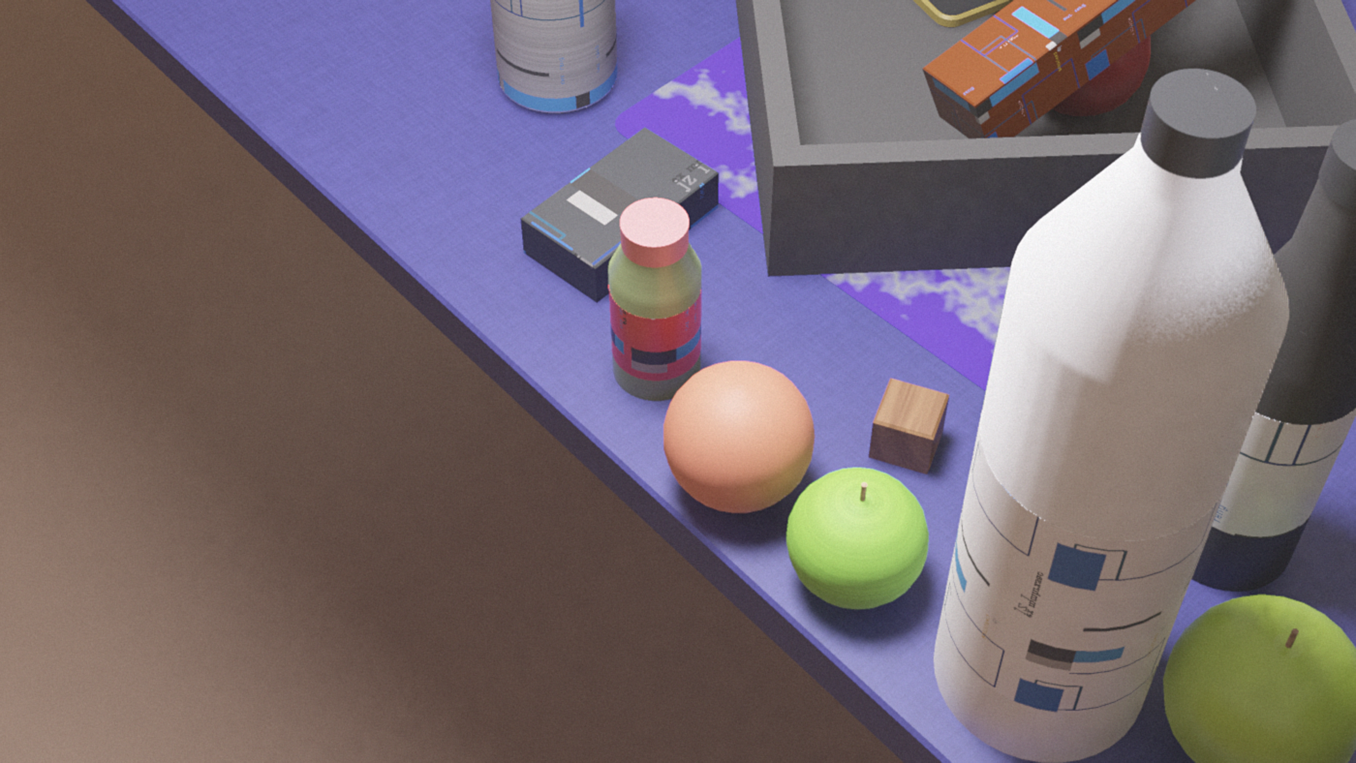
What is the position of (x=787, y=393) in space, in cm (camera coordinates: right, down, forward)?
(4.7, 0.5, 77.8)

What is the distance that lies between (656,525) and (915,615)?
0.130m

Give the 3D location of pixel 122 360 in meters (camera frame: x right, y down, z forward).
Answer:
(-0.594, -0.022, 1.940)

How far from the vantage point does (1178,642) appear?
0.715 meters

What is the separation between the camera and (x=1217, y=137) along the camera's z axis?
1.680 ft

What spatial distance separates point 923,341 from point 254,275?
1292 mm

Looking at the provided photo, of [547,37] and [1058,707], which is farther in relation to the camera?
[547,37]

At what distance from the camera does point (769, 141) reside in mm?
863

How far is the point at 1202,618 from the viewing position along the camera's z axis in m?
0.711

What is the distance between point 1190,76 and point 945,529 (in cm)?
31.8

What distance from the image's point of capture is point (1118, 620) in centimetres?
65.1

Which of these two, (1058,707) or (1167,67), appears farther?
(1167,67)

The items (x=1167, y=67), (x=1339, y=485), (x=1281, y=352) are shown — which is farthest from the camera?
(x=1167, y=67)

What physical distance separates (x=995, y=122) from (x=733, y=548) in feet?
0.820

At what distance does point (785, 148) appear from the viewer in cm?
85.4

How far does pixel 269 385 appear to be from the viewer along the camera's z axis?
1.917 metres

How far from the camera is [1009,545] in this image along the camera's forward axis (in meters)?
0.642
